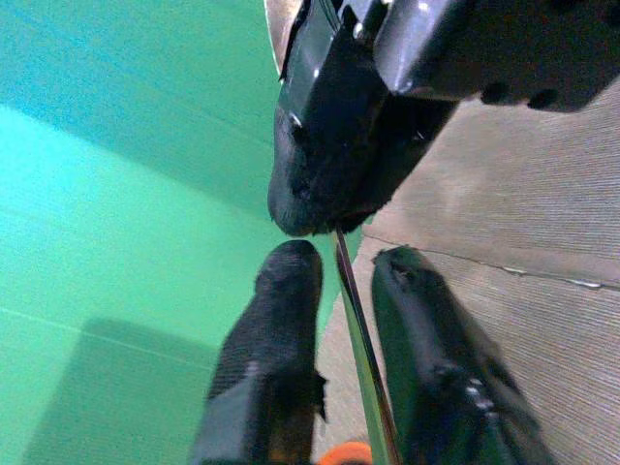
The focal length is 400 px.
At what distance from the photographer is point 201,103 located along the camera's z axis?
0.306 m

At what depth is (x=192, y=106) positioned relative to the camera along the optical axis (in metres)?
0.304

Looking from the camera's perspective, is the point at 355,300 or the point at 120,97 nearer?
the point at 355,300

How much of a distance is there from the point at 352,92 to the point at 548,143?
19.4 cm

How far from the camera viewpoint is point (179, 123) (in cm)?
30.3

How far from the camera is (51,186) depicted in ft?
0.915

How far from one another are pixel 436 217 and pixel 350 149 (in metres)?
0.216

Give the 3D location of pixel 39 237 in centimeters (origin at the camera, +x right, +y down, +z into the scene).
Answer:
(-19.5, 0.2, 27.9)

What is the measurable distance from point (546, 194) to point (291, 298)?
0.193 m

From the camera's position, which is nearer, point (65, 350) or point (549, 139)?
point (549, 139)

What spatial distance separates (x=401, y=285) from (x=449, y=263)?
19.6 cm

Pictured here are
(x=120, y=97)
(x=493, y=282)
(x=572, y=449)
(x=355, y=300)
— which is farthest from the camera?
(x=120, y=97)

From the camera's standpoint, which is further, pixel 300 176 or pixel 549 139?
pixel 549 139

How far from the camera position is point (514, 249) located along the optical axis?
21.7 centimetres

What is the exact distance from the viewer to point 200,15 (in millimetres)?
297

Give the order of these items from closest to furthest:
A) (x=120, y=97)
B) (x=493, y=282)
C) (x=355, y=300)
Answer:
1. (x=355, y=300)
2. (x=493, y=282)
3. (x=120, y=97)

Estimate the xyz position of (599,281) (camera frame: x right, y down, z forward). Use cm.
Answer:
(12.5, 2.0, 17.1)

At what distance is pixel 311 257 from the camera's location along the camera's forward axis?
0.290 ft

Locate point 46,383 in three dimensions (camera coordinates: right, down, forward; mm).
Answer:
(-196, 109, 289)

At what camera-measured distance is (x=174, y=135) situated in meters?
0.303

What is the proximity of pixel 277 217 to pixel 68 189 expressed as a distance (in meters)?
0.238

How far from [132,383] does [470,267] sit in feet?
0.871

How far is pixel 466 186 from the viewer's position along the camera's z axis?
27.3cm
